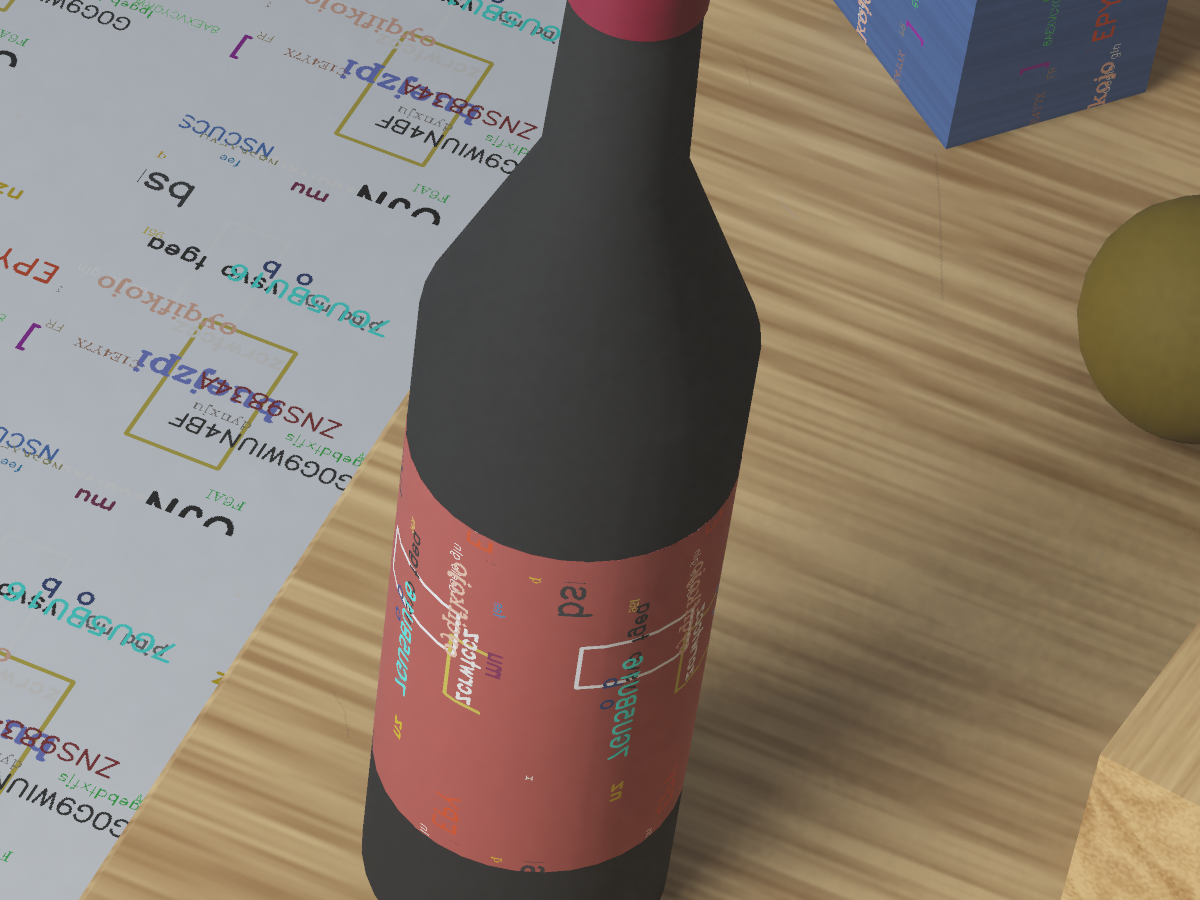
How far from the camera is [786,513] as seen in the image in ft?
4.403

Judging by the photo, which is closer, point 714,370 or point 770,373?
point 714,370

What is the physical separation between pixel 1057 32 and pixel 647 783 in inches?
12.97

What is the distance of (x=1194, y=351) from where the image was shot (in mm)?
1329

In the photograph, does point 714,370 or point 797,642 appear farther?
point 797,642

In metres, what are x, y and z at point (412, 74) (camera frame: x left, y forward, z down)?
(0.088, 2.375, -0.175)

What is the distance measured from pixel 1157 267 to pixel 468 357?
0.966ft

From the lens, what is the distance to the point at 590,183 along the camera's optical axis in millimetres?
1068

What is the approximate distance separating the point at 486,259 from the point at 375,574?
23.4cm

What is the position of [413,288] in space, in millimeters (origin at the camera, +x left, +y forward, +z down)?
(84, 2278, -72)

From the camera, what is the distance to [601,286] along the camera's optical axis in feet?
3.540

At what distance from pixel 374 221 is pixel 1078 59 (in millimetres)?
894

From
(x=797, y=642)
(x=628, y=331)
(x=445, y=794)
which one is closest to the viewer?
(x=628, y=331)

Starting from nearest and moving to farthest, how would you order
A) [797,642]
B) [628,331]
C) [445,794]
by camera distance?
[628,331] → [445,794] → [797,642]

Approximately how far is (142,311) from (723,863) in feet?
3.387

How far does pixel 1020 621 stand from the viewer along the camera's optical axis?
1.324 metres

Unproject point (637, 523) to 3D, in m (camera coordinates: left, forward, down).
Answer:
(-0.008, 1.115, 0.016)

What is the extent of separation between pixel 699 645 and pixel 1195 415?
8.69 inches

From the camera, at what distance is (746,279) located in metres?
1.401

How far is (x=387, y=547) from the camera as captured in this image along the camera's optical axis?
1.320 meters

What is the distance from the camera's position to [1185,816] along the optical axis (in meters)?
1.215

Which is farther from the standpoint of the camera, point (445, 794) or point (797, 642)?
point (797, 642)

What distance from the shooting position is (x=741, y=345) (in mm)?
1109
